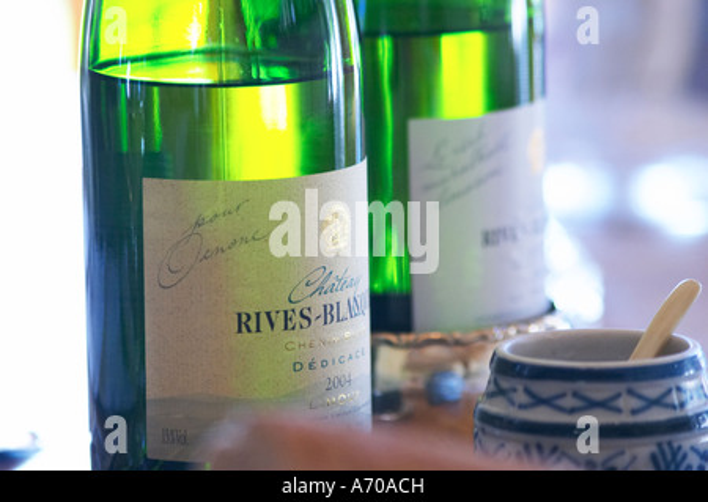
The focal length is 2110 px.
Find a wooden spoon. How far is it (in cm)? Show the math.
Position in the image: (666, 320)
Edge pixels: (634, 359), (694, 280)
Apparent size = √((694 − 634)² + (359 − 280)²) = 99 px
Real size ≈ 2.9 cm
Depth = focal length × real size ÷ apparent size = 2110 × 2.9 ÷ 99 = 61.8 cm
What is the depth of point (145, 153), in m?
0.709
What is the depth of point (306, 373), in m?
0.669
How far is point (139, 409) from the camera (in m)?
0.684
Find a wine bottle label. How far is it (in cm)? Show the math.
Position in the image: (254, 304)
Edge pixels: (200, 458), (295, 178)
Apparent size = √((295 − 200)² + (458 − 178)²) = 296 px
Real size ≈ 9.3 cm
Depth = focal length × real size ÷ apparent size = 2110 × 9.3 ÷ 296 = 66.3 cm
